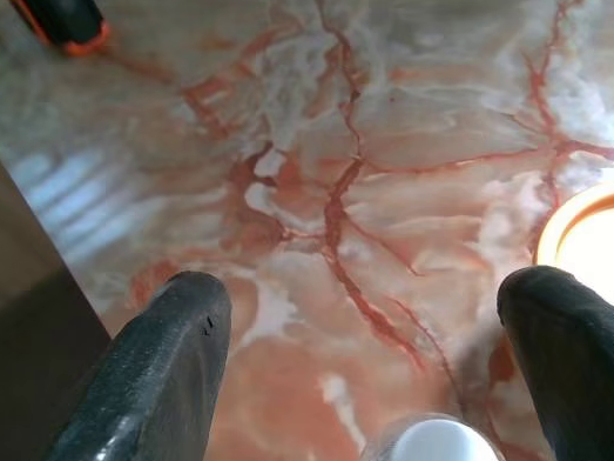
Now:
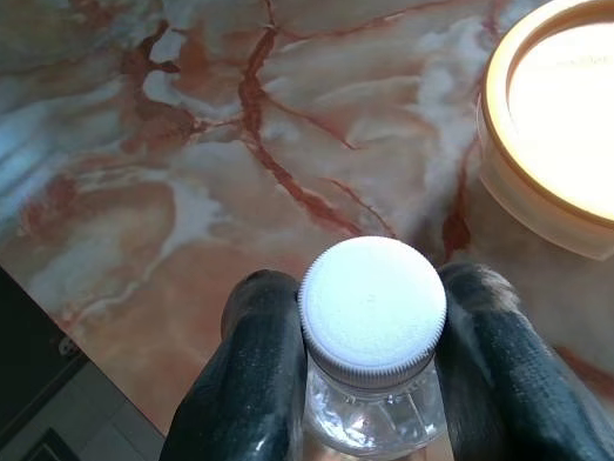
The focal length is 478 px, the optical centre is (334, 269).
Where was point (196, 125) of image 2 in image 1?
[285, 234]
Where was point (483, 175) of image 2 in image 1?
hidden
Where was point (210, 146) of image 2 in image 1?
[294, 254]
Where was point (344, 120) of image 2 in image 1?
[412, 248]
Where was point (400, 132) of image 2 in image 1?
[460, 265]
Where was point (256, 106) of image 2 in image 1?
[337, 225]
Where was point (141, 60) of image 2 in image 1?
[246, 172]
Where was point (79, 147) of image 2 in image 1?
[185, 239]
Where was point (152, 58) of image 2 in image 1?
[255, 171]
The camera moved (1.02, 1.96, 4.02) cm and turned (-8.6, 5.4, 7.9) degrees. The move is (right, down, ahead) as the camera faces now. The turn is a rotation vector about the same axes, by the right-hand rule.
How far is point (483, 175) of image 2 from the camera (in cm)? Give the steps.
Same point in image 1: hidden, so can't triangulate
Depth by eye ≈ 21.3 cm
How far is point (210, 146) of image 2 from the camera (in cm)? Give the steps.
Same point in image 1: (294, 254)
Lens distortion: small
With the camera's turn undone = (294, 254) rotated by (8.6, -5.4, -7.9) degrees = (240, 190)
Shift in y = 190 − 146 = 44 px
Pixels from centre = 190 − 269 = -79 px
Depth = (focal length × move down − pixels from centre × move ahead) ÷ shift = (478 × 1.96 − (-79) × 4.02) ÷ 44 = (936.88 − (-317.58)) ÷ 44 = 1254.46 ÷ 44 = 28.5 cm
